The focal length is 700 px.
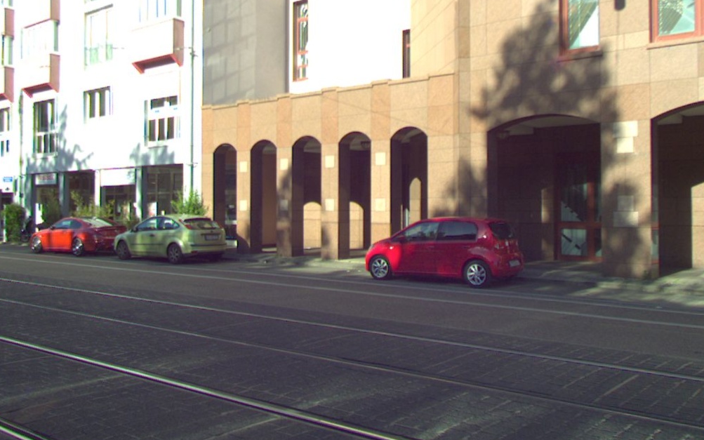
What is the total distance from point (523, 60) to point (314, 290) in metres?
8.24

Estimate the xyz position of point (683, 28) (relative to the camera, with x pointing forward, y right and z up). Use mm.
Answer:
(14826, 6806, 3845)

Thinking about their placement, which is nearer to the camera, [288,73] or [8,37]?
[288,73]

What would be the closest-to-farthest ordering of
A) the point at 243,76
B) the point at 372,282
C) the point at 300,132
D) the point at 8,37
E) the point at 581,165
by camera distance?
1. the point at 372,282
2. the point at 581,165
3. the point at 300,132
4. the point at 243,76
5. the point at 8,37

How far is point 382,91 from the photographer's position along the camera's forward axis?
19058 mm

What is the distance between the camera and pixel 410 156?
23.5 meters

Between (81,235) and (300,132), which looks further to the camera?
(81,235)

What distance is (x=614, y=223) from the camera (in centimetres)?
1554

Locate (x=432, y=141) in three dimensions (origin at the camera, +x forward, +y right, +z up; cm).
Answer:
(1816, 204, 197)

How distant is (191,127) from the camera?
23882mm

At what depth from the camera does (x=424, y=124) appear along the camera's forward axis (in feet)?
60.3

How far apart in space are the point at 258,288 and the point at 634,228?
8305 millimetres

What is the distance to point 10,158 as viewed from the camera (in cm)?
3197

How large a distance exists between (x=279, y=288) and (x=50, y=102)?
22.8 meters

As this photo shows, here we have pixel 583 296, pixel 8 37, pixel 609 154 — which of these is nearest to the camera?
pixel 583 296

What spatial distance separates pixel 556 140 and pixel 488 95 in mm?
3124

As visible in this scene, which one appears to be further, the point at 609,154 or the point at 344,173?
the point at 344,173

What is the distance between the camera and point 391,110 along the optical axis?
744 inches

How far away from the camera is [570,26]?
16250mm

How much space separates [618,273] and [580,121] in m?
5.25

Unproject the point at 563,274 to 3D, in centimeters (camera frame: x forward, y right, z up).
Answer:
(1568, 456, -115)

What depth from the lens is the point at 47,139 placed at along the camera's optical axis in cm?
3245

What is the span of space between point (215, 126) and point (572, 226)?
11.6 meters
